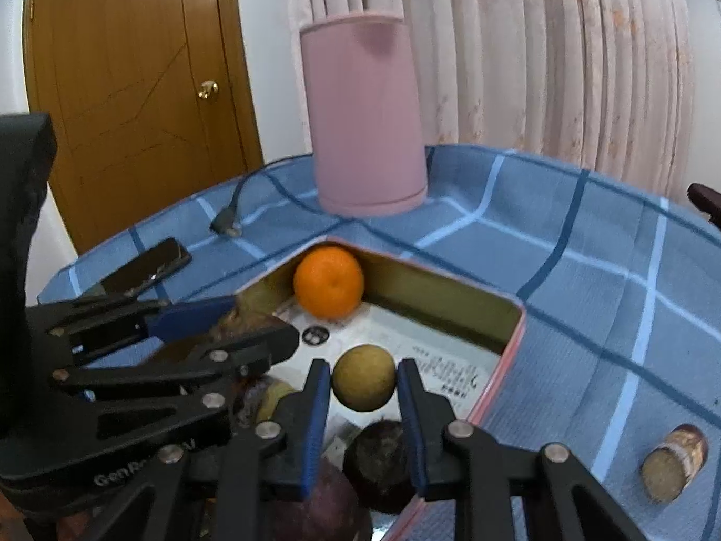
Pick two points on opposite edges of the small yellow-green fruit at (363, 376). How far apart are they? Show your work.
True size ~ 2.7 cm
Edges: (363, 343), (363, 412)
Size in pixels = 412 - 343 = 69 px
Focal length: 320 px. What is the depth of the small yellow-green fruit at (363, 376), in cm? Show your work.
Depth = focal length * true size / size in pixels = 320 * 2.7 / 69 = 12.5 cm
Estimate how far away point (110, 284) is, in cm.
28.5
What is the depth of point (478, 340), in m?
0.19
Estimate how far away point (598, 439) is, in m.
0.12
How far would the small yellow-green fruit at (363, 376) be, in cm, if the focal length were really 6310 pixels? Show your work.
Depth = focal length * true size / size in pixels = 6310 * 2.7 / 69 = 246.9 cm
